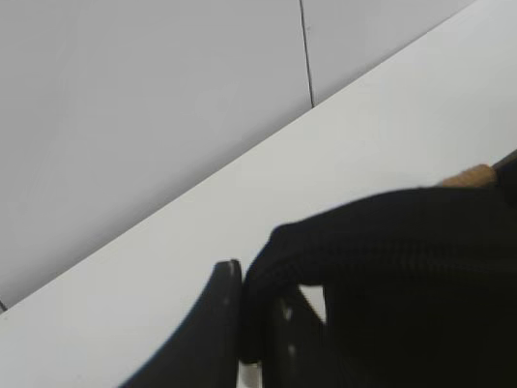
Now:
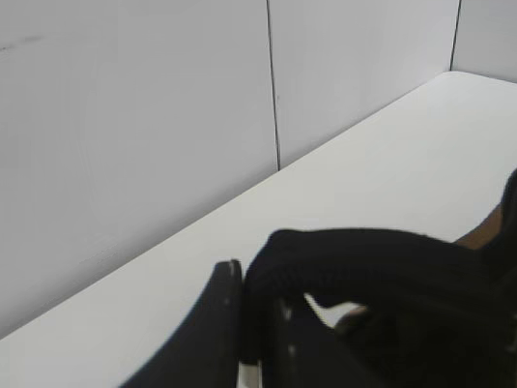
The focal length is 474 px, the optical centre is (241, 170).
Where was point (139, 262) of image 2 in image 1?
[175, 204]
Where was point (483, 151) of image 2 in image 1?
out of view
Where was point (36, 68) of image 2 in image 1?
[54, 6]
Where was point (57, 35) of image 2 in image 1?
out of view
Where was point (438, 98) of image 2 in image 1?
[482, 20]
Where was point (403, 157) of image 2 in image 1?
[444, 84]
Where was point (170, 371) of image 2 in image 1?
on the gripper
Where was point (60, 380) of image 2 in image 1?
[105, 315]
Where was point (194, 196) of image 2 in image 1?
[226, 137]
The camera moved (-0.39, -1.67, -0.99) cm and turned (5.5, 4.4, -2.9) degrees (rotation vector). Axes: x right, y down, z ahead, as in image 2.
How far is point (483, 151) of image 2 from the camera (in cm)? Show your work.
In image 1: out of view, so can't triangulate
Depth ≈ 56.3 cm
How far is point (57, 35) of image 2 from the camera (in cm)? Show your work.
In image 1: out of view, so can't triangulate
Depth ≈ 35.5 cm
